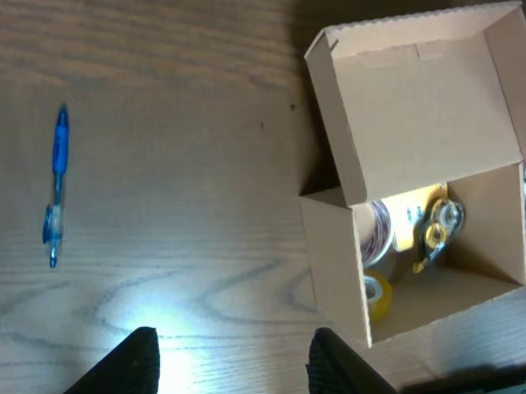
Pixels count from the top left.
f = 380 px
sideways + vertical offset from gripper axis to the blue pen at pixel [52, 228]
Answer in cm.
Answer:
Left: 16.1 cm; down: 9.3 cm.
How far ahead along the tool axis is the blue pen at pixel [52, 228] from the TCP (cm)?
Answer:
23.2 cm.
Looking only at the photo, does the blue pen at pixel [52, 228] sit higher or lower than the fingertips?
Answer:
Higher.
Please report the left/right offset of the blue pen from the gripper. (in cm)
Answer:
Left: 16.1 cm.
